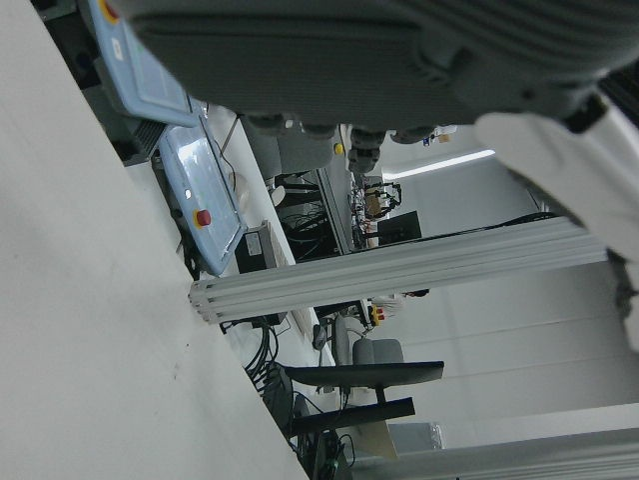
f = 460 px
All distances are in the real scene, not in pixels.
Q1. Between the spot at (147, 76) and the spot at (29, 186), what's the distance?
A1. Around 281 millimetres.

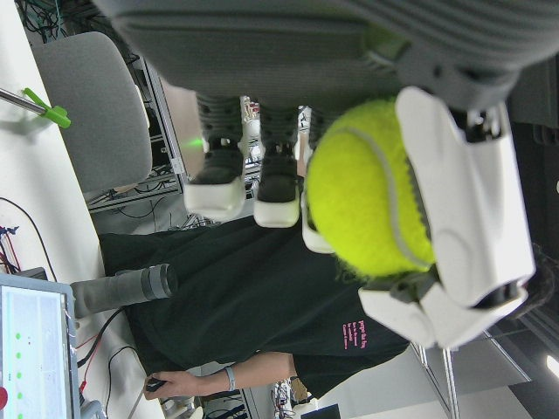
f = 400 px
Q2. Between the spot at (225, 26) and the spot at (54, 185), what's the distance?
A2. Around 1010 millimetres.

